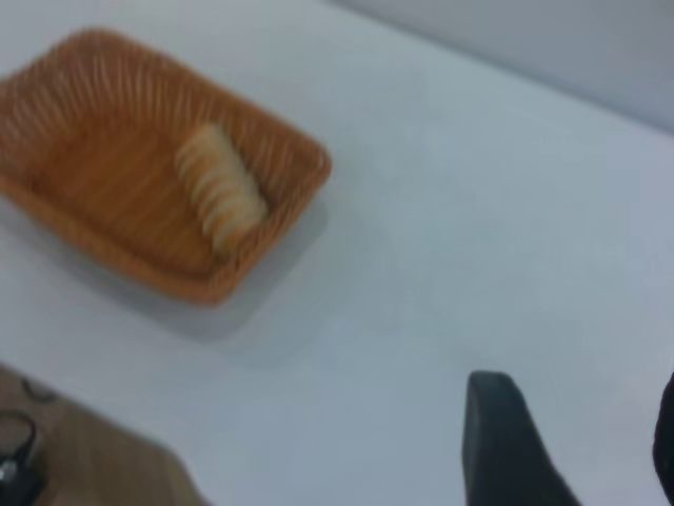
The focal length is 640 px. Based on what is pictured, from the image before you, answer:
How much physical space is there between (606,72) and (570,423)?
1.364 ft

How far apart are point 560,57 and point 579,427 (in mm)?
431

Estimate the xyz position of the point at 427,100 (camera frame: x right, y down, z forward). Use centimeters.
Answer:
(11.1, -18.2, 74.2)

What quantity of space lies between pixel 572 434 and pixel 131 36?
630mm

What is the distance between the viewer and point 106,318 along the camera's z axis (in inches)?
22.60

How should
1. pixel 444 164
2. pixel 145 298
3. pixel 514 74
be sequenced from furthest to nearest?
pixel 514 74
pixel 444 164
pixel 145 298

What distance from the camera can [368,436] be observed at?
54.1 cm

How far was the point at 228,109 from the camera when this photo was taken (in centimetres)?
61.0

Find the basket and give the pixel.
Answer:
(94, 227)

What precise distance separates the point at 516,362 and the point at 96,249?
1.242 ft

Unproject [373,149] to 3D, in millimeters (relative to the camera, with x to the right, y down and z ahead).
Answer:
(46, -119, 699)

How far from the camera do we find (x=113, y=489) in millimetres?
1315

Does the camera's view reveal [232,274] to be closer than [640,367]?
Yes

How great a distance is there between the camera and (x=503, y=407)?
4.23 inches

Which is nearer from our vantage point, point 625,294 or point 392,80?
point 625,294

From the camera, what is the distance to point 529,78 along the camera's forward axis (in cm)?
77.5

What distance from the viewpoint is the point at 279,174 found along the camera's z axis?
24.19 inches

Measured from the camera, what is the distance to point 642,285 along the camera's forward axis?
0.643 meters
